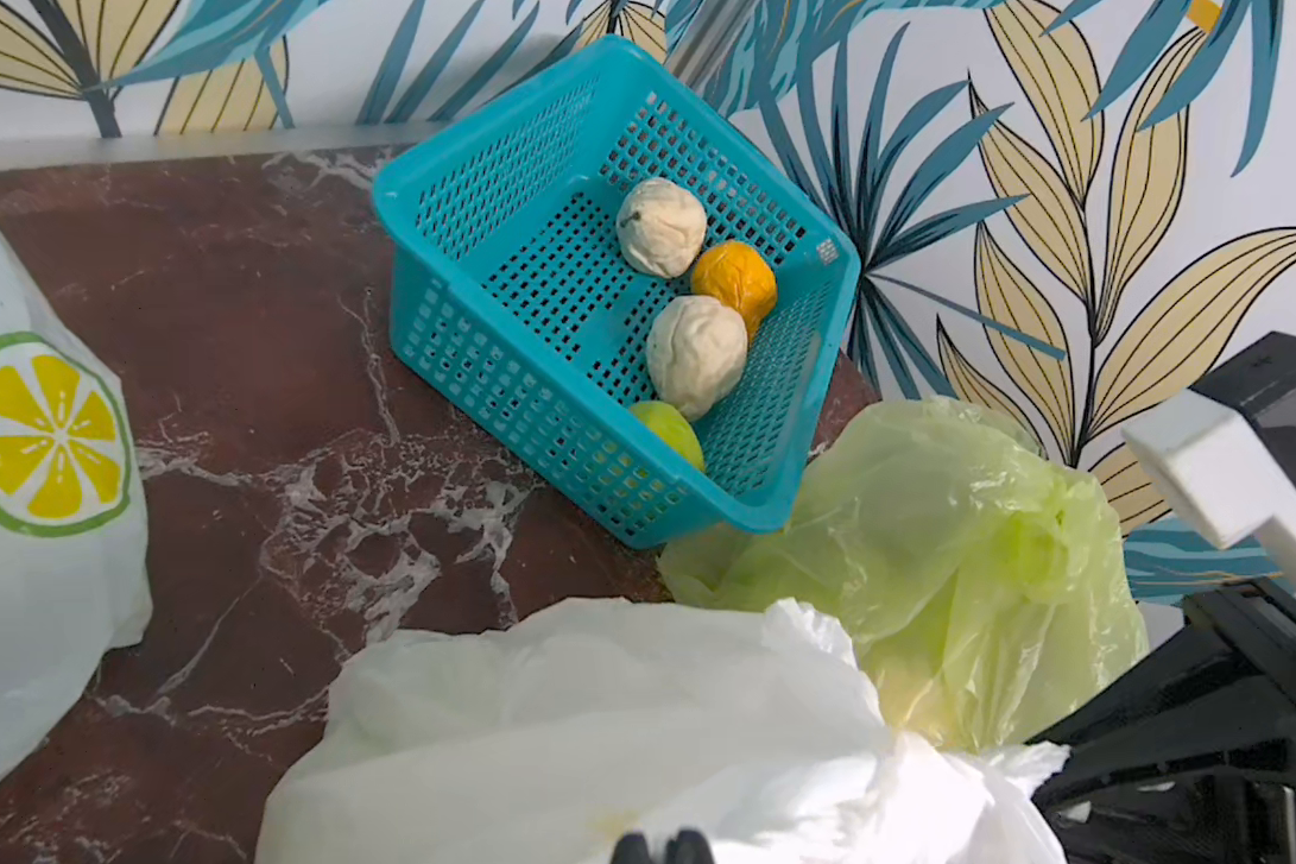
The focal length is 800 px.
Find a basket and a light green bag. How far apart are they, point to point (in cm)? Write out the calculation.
Basket: pixel (555, 380), depth: about 38.1 cm
Light green bag: pixel (942, 540), depth: about 42.2 cm
Difference across the image: about 21.4 cm
Depth difference = 42.2 - 38.1 = 4.1 cm
Straight-line distance = sqrt(difference across the image^2 + depth difference^2) = sqrt(21.4^2 + 4.1^2) = 21.8 cm
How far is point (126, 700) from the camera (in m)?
0.307
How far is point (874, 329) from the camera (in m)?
0.809
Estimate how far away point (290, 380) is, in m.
0.422
